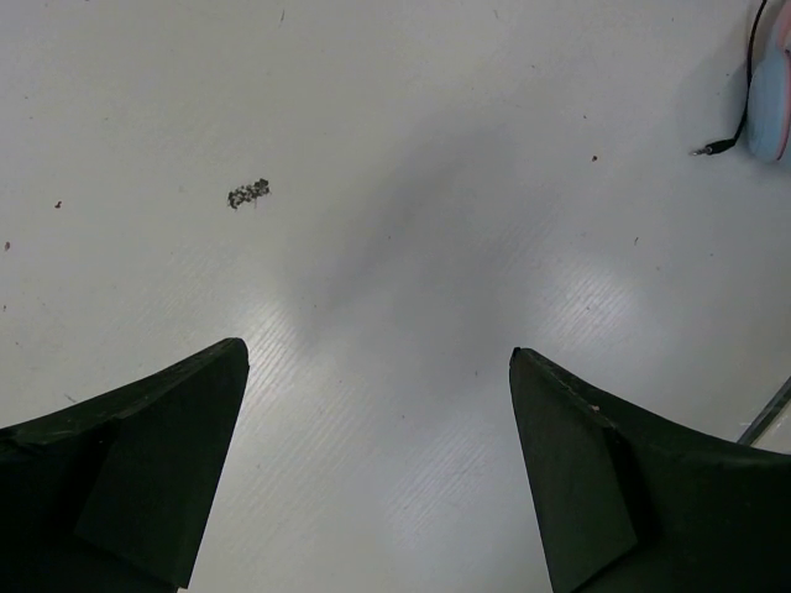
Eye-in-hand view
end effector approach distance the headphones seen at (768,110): 0.23 m
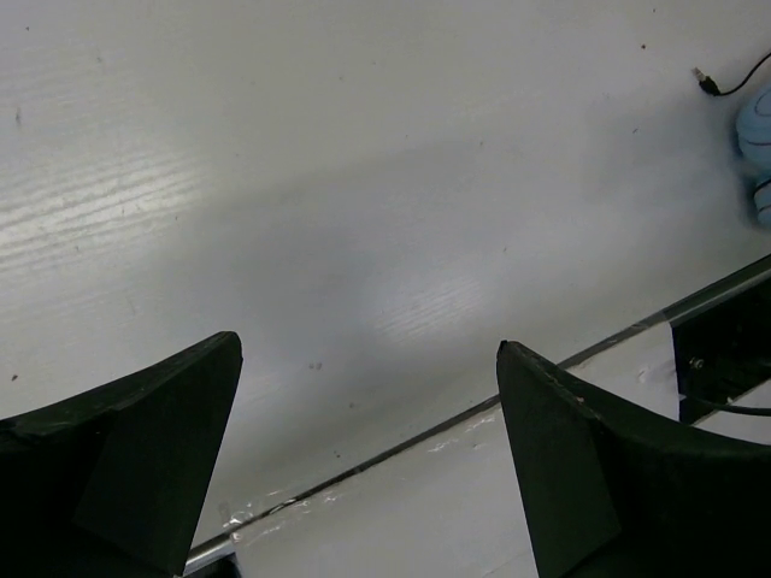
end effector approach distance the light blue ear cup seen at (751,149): 0.28 m
